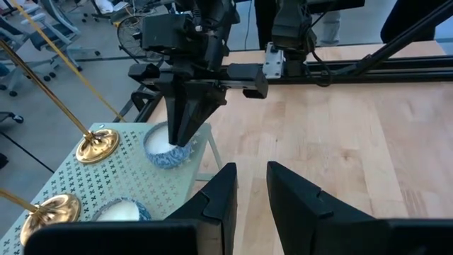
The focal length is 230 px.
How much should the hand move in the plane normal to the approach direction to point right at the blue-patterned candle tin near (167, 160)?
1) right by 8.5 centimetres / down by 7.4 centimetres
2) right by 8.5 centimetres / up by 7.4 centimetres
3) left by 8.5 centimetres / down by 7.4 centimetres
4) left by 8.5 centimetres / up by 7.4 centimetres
3) left by 8.5 centimetres / down by 7.4 centimetres

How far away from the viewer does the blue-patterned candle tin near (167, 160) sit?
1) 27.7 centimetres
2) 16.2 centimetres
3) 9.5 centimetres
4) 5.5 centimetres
1) 27.7 centimetres

